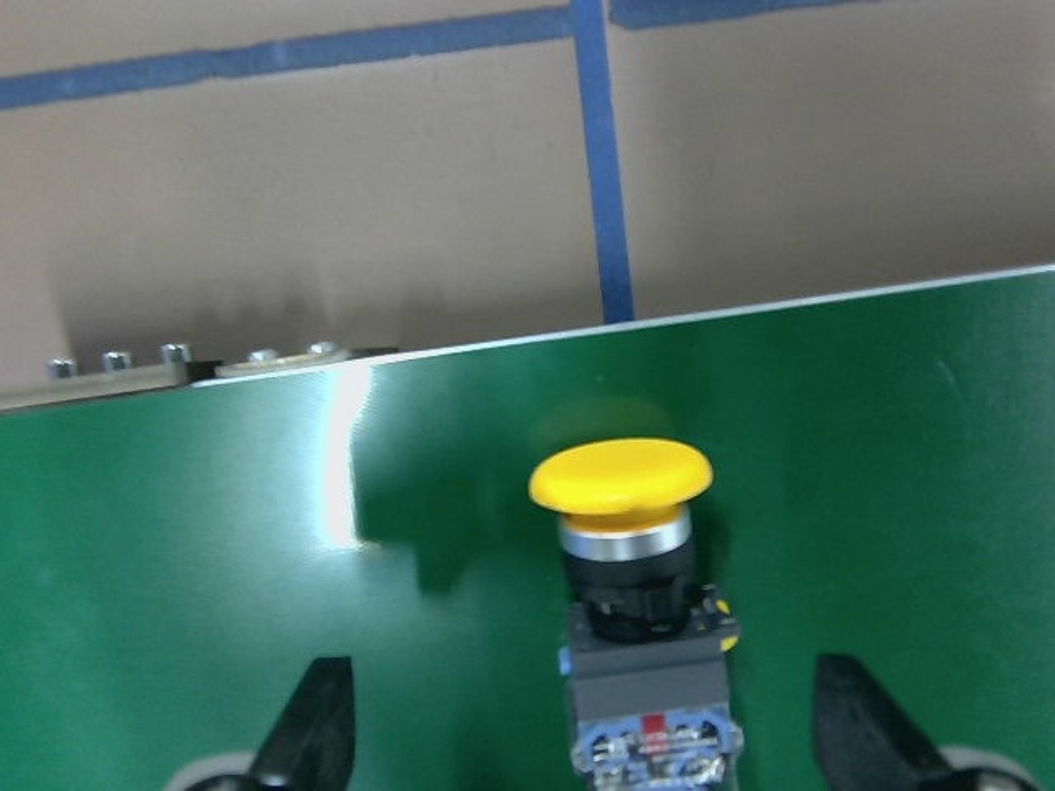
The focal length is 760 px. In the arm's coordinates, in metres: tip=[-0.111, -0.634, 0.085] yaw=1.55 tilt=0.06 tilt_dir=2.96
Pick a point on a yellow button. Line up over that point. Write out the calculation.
Yellow button: at (614, 477)
Where the gripper would land: (588, 657)
Error right in the image ≈ 0.007 m
Error up in the image ≈ 0.038 m
Image right, in the arm's axes = (cos(yaw), sin(yaw)) = (cos(1.55), sin(1.55)) = (0.021, 1.000)
Image up, in the arm's axes = (-sin(yaw), cos(yaw)) = (-1.000, 0.021)
Move = error right × image right + error up × image up = 0.007 × (0.021, 1.000) + 0.038 × (-1.000, 0.021) = (-0.038, 0.008) m
New position = tip + move = (-0.111, -0.634) + (-0.038, 0.008) = (-0.149, -0.626) m
Length of the move = √((-0.038)² + 0.008²) = 0.039 m
Lined up before moving (within 0.02 m)? 0.039 ≥ 0.02, so no
